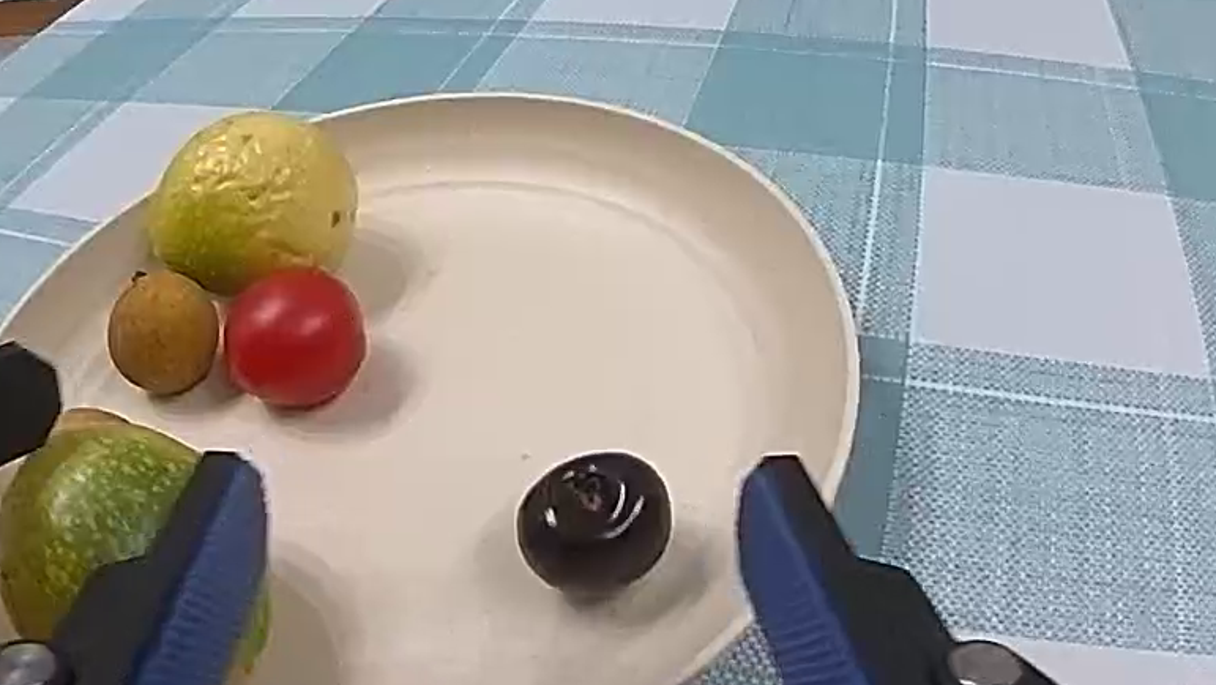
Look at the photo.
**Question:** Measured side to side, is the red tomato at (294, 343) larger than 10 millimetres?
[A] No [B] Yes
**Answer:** B

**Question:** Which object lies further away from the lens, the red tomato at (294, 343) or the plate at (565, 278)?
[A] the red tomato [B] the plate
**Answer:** B

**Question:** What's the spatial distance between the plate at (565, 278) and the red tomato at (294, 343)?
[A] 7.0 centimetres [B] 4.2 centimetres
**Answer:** A

